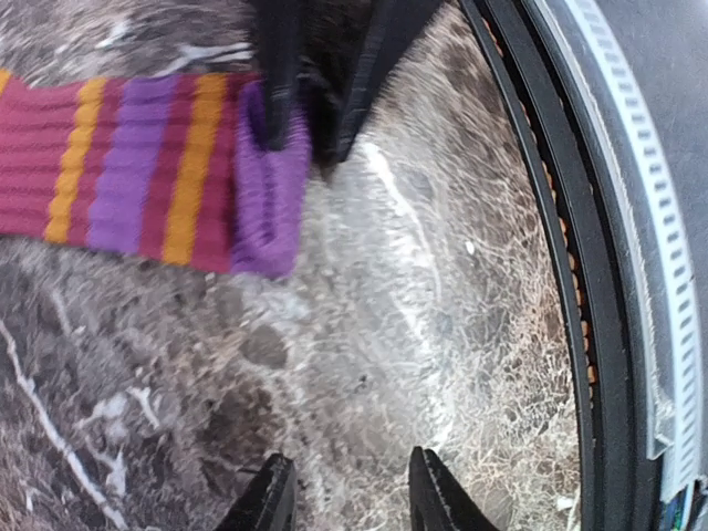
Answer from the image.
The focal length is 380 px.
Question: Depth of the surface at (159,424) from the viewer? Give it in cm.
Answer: About 12.1 centimetres.

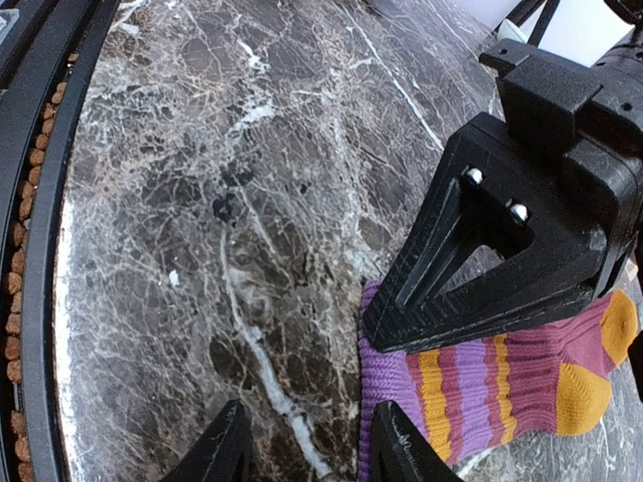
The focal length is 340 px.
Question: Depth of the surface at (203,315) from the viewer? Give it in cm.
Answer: About 10.7 centimetres.

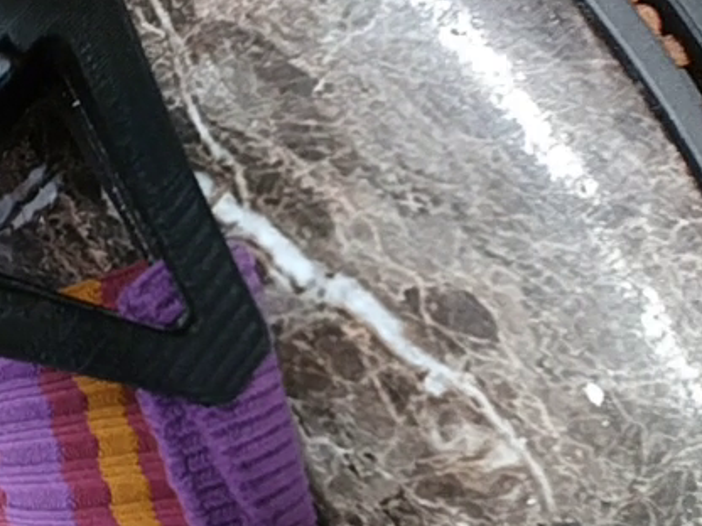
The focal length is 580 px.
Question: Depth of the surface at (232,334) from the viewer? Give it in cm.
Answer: About 9.3 centimetres.

